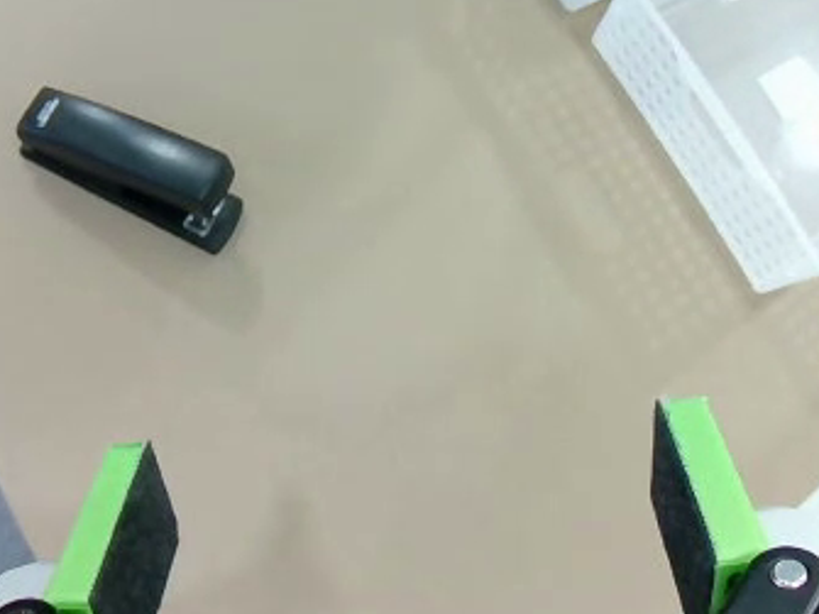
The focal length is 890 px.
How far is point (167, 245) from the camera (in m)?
0.452
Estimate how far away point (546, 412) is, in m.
0.455
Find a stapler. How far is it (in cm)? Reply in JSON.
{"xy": [130, 167], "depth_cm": 40.6}
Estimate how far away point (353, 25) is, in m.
0.518
